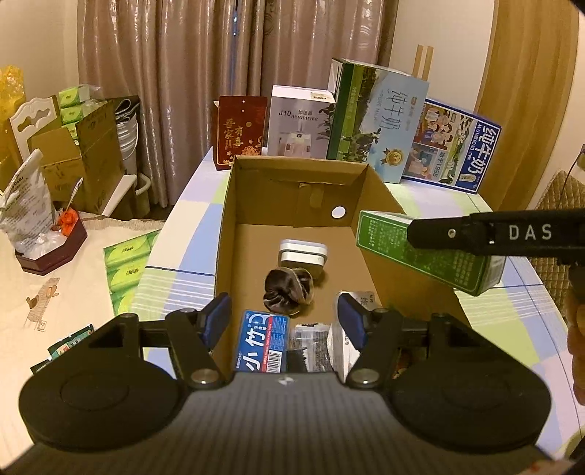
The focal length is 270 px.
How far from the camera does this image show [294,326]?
0.325 metres

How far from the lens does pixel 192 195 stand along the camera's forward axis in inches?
20.45

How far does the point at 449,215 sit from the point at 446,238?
53.6 centimetres

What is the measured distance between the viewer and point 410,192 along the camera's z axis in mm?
621

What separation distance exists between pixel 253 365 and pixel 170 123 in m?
1.496

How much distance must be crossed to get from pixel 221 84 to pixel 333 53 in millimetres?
616

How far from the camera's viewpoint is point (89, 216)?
843 millimetres

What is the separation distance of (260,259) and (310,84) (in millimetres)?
1213

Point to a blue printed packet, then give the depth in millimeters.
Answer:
(262, 341), 266 millimeters

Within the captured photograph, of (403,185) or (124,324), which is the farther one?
(403,185)

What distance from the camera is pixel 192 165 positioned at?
1591 millimetres

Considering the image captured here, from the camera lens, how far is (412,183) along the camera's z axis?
66.1 cm

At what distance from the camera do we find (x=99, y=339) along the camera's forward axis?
0.229 feet

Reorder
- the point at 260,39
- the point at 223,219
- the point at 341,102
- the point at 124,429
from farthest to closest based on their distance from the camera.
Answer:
the point at 260,39 > the point at 341,102 > the point at 223,219 > the point at 124,429

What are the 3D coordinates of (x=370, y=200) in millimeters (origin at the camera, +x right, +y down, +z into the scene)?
(129, -48, 404)

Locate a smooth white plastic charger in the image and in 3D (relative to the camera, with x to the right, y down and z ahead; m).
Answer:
(302,253), at (0.021, 0.027, 0.344)

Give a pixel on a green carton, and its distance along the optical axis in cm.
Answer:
[420,252], 15.8 cm

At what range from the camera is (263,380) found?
5.9 cm

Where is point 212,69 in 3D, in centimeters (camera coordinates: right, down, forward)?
(-39.1, -86.3, 123.1)

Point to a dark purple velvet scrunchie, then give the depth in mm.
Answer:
[288, 291], 317 mm

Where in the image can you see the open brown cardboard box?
(227, 233)

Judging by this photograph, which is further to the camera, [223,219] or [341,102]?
[341,102]
